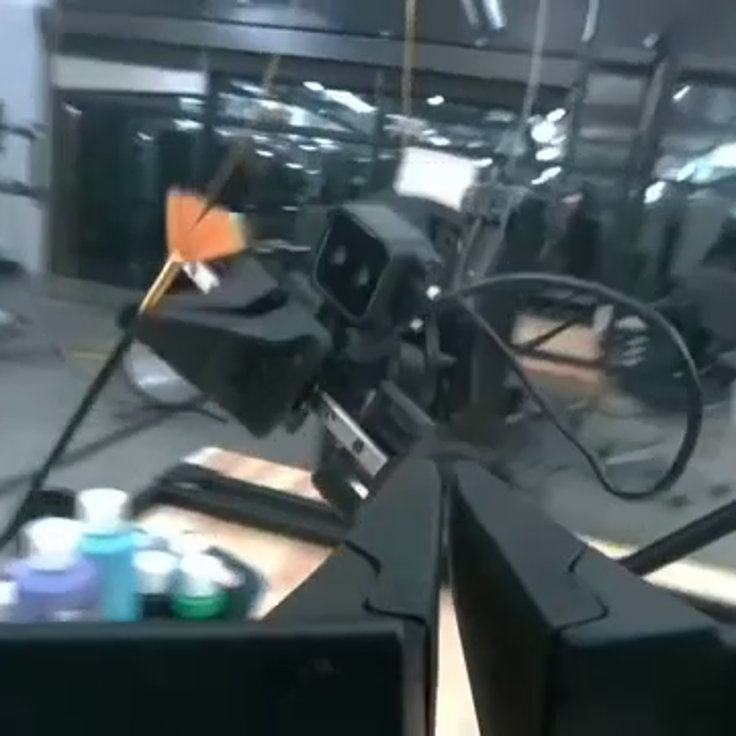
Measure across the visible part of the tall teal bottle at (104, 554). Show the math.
Actual span ≈ 3.4 cm
Edge pixels: (85, 556), (134, 553)
Span in pixels = √((134 − 85)² + (556 − 553)²) = 49 px
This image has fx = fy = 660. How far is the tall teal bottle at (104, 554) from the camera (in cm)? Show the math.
Distance = focal length × actual span ÷ span in pixels = 660 × 3.4 ÷ 49 = 45.8 cm
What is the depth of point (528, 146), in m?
3.912
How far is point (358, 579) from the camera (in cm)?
6.5
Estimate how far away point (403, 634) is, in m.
0.035
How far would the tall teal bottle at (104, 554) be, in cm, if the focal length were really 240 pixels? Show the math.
Distance = focal length × actual span ÷ span in pixels = 240 × 3.4 ÷ 49 = 16.7 cm
